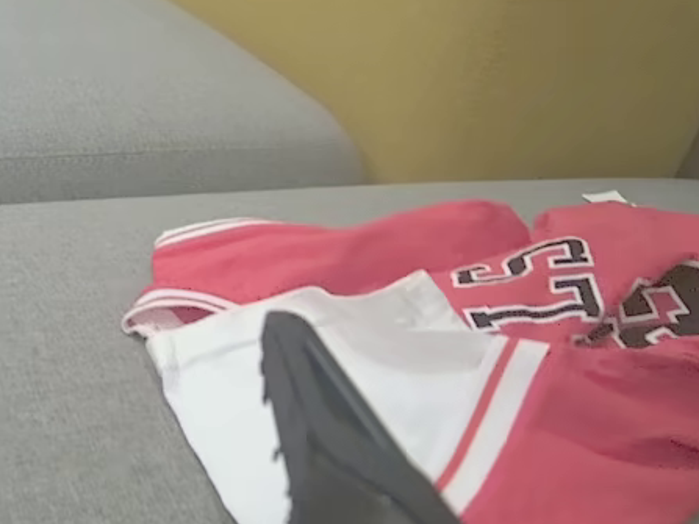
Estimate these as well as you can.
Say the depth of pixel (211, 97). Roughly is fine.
0.70 m.
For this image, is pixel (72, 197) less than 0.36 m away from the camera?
No.
